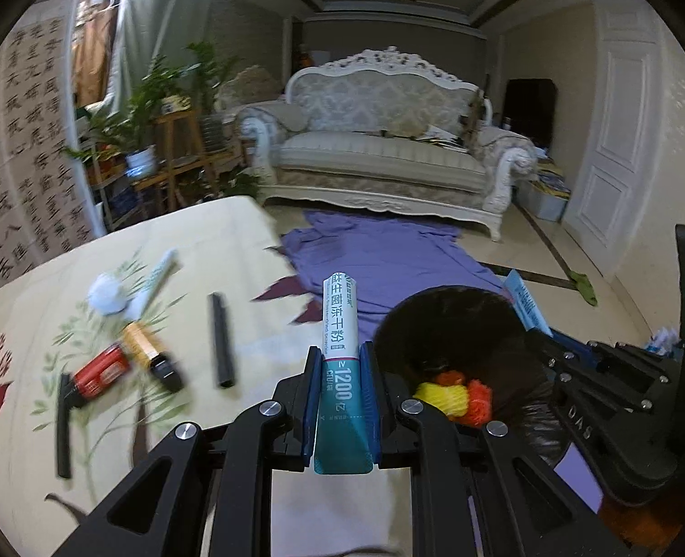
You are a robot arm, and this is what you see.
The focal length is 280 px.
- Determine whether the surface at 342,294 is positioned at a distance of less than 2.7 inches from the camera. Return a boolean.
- False
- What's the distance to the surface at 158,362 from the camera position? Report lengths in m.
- Approx. 0.15 meters
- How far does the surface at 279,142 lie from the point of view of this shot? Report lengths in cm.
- Approx. 153 centimeters
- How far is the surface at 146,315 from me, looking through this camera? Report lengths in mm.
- Approx. 209 millimeters
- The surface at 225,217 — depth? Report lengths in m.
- Approx. 0.35 meters
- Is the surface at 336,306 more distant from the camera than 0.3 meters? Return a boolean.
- False
